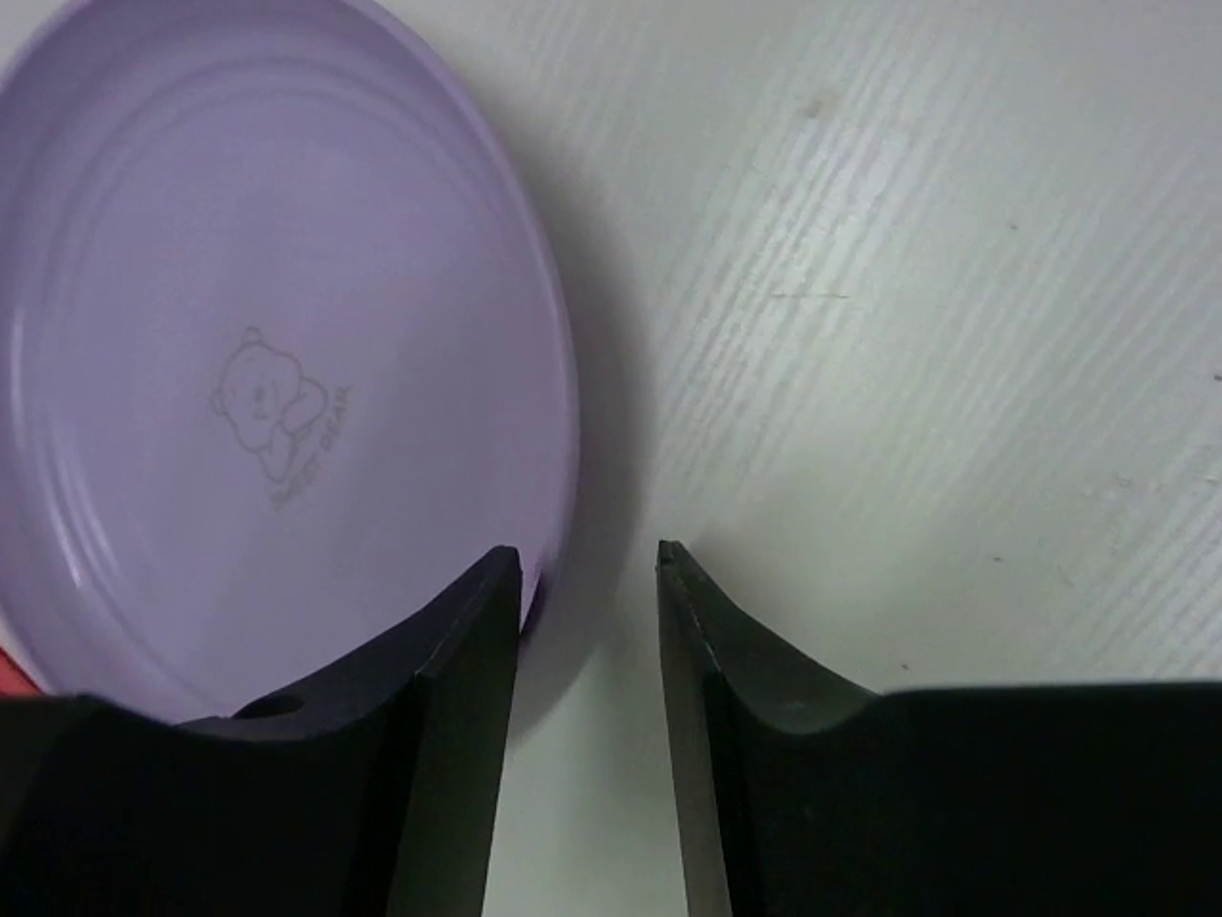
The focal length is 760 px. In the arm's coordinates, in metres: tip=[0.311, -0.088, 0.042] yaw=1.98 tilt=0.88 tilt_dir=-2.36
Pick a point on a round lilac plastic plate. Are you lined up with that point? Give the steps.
Round lilac plastic plate: at (268, 383)
Going straight down, the gripper lands at: (628, 544)
Offset right in the image ≈ -0.096 m
Offset up in the image ≈ 0.038 m
Image right, in the arm's axes = (cos(yaw), sin(yaw)) = (cos(1.98), sin(1.98)) = (-0.398, 0.917)
Image up, in the arm's axes = (-sin(yaw), cos(yaw)) = (-0.917, -0.398)
Move = offset right × image right + offset up × image up = -0.096 × (-0.398, 0.917) + 0.038 × (-0.917, -0.398) = (0.003, -0.103) m
Goal = tip + move = (0.311, -0.088) + (0.003, -0.103) = (0.314, -0.191) m
Distance to move = √(0.003² + (-0.103)²) = 0.103 m
Lined up (within 0.02 m)? 0.103 ≥ 0.02, so no
